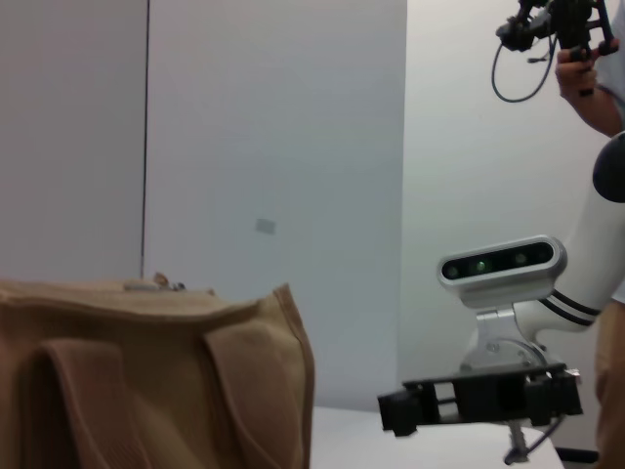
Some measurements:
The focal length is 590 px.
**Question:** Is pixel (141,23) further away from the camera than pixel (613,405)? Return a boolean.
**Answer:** false

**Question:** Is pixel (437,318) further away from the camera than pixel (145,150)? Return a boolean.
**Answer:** true

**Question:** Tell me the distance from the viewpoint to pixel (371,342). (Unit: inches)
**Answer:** 34.4 inches

